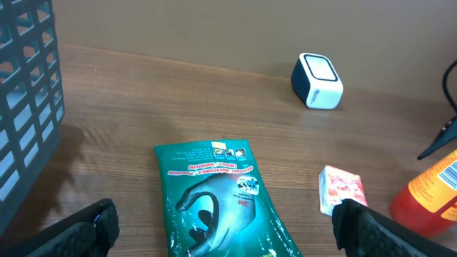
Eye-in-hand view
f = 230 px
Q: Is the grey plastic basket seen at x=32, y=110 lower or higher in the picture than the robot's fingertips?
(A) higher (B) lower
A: (A)
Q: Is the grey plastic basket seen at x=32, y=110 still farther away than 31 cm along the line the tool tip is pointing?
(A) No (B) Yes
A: (A)
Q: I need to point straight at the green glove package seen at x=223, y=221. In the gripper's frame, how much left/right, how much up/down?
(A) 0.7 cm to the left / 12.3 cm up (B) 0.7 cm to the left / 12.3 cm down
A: (B)
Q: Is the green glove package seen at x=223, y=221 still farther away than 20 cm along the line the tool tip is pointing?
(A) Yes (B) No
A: (B)
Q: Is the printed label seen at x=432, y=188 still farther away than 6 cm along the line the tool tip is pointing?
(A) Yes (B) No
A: (A)
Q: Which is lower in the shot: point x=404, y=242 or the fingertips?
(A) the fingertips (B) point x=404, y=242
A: (B)
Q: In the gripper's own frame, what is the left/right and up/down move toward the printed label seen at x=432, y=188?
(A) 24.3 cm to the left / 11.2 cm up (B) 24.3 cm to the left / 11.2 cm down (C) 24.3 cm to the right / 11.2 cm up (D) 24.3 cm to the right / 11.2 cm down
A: (D)
